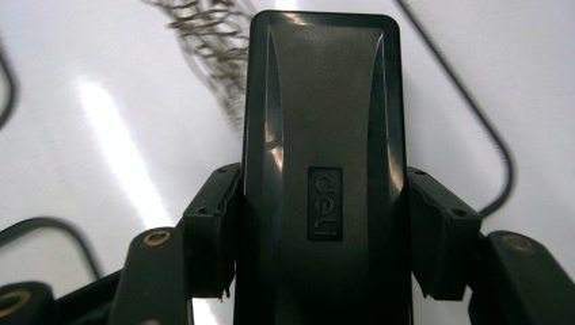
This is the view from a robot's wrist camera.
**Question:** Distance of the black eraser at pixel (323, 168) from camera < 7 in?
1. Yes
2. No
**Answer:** 1

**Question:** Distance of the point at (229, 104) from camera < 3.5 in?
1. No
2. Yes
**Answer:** 1

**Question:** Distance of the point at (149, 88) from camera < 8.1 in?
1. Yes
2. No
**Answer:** 1

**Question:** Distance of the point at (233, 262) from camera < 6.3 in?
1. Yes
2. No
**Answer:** 1

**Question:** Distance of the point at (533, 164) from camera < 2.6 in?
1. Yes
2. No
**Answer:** 2

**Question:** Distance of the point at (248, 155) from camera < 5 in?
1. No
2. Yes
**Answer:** 2

